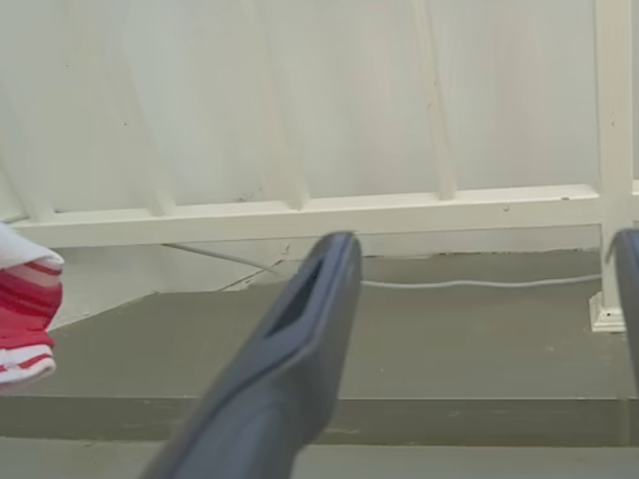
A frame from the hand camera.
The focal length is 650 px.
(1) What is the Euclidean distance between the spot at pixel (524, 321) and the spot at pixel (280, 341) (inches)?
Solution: 31.1 inches.
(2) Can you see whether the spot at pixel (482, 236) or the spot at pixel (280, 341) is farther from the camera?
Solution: The spot at pixel (482, 236).
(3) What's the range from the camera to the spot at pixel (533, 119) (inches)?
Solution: 36.7 inches.
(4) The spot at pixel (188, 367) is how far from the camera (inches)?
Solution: 36.5 inches.
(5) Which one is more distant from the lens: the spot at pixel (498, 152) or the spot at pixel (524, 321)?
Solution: The spot at pixel (498, 152).
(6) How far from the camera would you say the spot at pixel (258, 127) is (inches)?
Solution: 42.5 inches.
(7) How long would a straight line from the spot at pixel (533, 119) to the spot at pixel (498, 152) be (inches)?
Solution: 3.1 inches.
